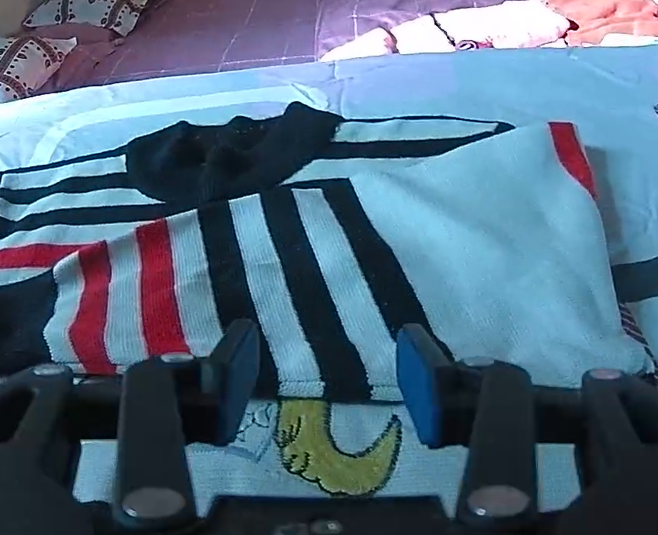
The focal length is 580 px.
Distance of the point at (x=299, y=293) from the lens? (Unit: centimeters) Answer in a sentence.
The distance from the camera to the point at (x=299, y=293) is 28.6 centimeters.
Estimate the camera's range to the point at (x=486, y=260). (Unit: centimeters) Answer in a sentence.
Relative to the camera, the point at (x=486, y=260) sits at a depth of 28.4 centimeters.
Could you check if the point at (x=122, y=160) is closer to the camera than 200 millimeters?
no
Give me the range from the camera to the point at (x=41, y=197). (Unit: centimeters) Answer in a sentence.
The range from the camera to the point at (x=41, y=197) is 39.3 centimeters.
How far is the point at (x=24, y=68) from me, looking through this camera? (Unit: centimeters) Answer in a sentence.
Measured from the camera, the point at (x=24, y=68) is 114.3 centimeters away.
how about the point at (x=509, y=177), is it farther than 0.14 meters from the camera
yes
